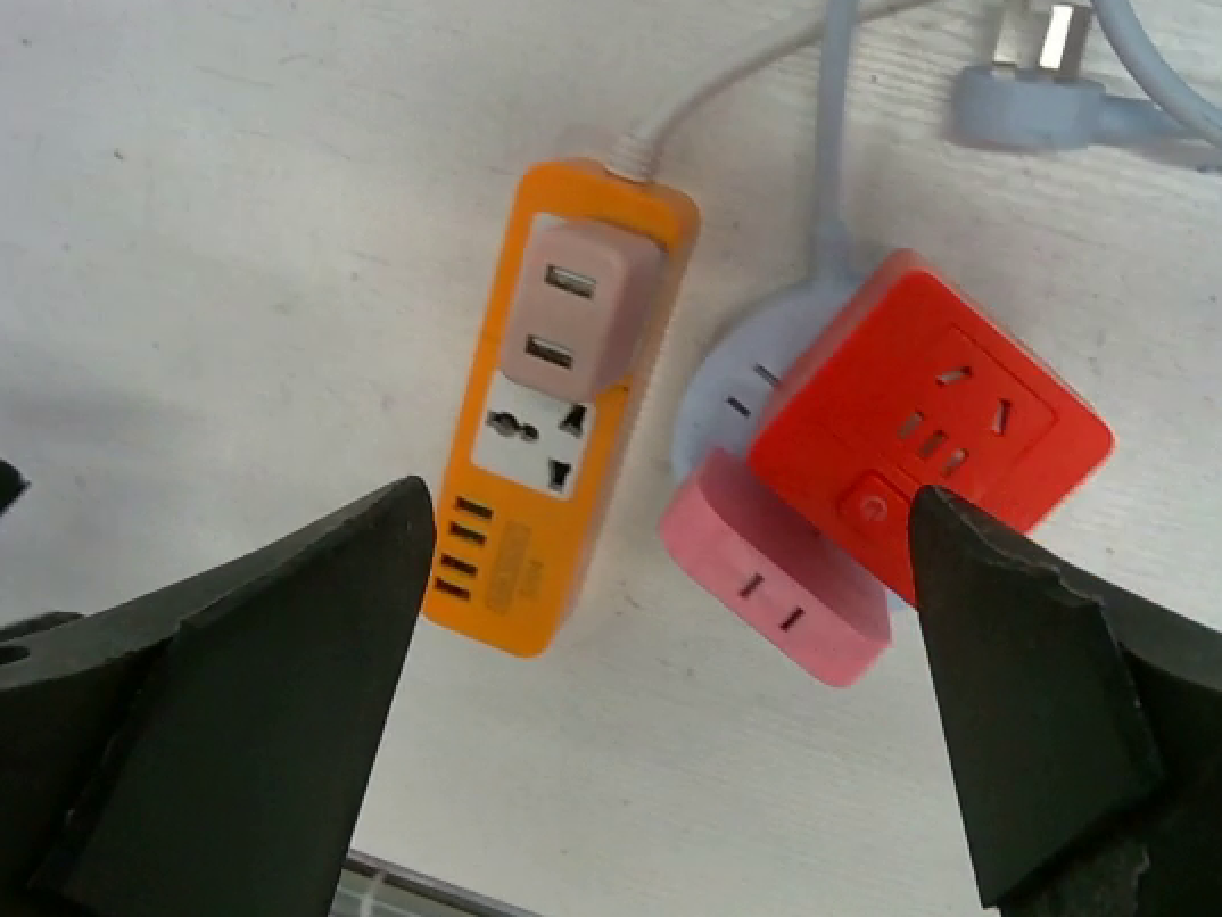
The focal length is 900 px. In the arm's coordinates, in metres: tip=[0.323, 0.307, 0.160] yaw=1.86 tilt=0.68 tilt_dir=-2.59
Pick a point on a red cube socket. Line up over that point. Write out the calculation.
Red cube socket: at (915, 394)
Going straight down, the gripper lands at: (765, 375)
Error right in the image: about 0.041 m
Error up in the image: about 0.009 m (as if seen from straight overhead; perspective puts the point's pixel below the landing spot)
Image right, in the arm's axes = (cos(yaw), sin(yaw)) = (cos(1.86), sin(1.86)) = (-0.285, 0.958)
Image up, in the arm's axes = (-sin(yaw), cos(yaw)) = (-0.958, -0.285)
Move = error right * image right + error up * image up = 0.041 * (-0.285, 0.958) + 0.009 * (-0.958, -0.285) = (-0.020, 0.037) m
Goal = tip + move = (0.323, 0.307) + (-0.020, 0.037) = (0.303, 0.344) m
Distance to move = sqrt((-0.020)^2 + 0.037^2) = 0.042 m
Already lined up (within 0.02 m)? 0.042 >= 0.02, so no
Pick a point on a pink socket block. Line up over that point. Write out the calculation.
Pink socket block: at (729, 529)
Going straight down, the gripper lands at: (765, 375)
Error right in the image: about 0.001 m
Error up in the image: about -0.026 m
Image right, in the arm's axes = (cos(yaw), sin(yaw)) = (cos(1.86), sin(1.86)) = (-0.285, 0.958)
Image up, in the arm's axes = (-sin(yaw), cos(yaw)) = (-0.958, -0.285)
Move = error right * image right + error up * image up = 0.001 * (-0.285, 0.958) + (-0.026) * (-0.958, -0.285) = (0.025, 0.008) m
Goal = tip + move = (0.323, 0.307) + (0.025, 0.008) = (0.348, 0.315) m
Distance to move = sqrt(0.025^2 + 0.008^2) = 0.026 m
Already lined up (within 0.02 m)? 0.026 >= 0.02, so no
